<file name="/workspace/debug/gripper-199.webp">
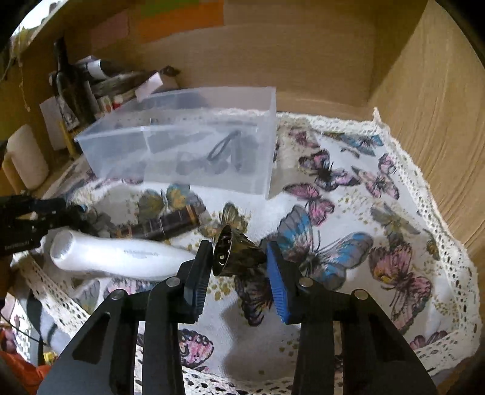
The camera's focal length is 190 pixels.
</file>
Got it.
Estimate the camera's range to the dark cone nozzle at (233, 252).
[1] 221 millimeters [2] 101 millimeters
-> 2
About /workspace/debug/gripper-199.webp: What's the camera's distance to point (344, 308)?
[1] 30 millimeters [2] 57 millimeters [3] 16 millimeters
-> 2
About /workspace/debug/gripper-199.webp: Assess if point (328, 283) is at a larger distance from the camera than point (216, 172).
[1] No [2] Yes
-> 1
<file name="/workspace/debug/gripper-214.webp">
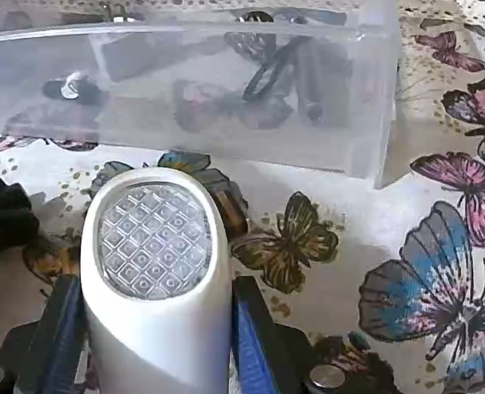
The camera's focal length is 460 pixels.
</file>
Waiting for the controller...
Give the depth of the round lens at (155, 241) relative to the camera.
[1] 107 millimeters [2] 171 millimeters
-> 1
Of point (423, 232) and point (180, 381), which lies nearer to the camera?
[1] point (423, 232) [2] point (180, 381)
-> 2
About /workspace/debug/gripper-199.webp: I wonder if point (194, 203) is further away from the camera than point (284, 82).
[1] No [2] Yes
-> 1
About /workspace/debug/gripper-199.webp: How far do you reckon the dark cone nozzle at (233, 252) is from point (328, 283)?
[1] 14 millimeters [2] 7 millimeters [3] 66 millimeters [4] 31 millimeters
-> 3
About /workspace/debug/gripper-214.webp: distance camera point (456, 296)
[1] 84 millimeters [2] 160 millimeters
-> 2
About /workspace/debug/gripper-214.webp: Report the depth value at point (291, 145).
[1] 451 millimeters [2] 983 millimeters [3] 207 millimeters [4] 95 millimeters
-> 3
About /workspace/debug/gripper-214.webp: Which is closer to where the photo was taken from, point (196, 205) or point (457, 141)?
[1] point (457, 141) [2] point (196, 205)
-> 2
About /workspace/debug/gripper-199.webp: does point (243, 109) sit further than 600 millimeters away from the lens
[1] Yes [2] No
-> 2
